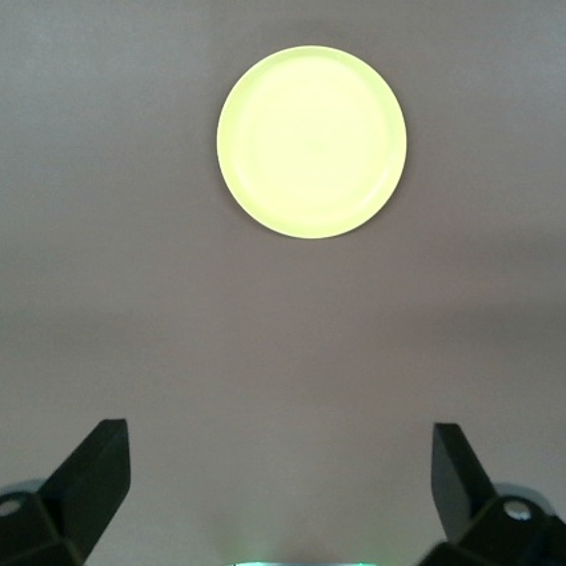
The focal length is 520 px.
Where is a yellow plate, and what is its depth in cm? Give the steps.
Position in the image: (313, 140)
Opposite edges: (244, 74), (379, 209)
Size in pixels = sqrt((379 - 244)^2 + (209 - 74)^2) = 191 px
Physical size: about 18.8 cm
Depth = focal length * physical size / size in pixels = 520 * 18.8 / 191 = 51.2 cm
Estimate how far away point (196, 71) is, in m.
0.507
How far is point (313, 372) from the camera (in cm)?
57.6
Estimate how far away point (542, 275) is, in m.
0.549
